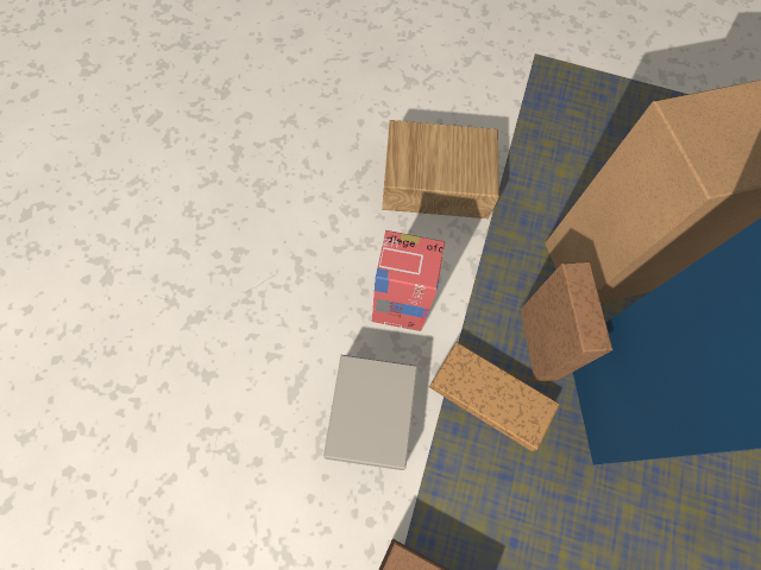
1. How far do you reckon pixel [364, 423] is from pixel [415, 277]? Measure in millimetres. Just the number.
86
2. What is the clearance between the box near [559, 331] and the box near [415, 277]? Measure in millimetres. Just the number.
60
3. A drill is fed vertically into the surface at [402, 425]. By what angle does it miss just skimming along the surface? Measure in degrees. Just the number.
89
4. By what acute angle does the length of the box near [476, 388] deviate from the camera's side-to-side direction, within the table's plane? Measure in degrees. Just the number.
32
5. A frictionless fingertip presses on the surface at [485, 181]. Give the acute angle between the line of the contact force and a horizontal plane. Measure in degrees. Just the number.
90
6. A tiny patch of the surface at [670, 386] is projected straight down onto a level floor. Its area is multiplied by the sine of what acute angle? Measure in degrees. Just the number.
0
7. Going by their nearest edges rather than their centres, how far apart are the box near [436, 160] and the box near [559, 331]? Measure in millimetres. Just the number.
67
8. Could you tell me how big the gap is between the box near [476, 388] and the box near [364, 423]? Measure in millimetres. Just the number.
10
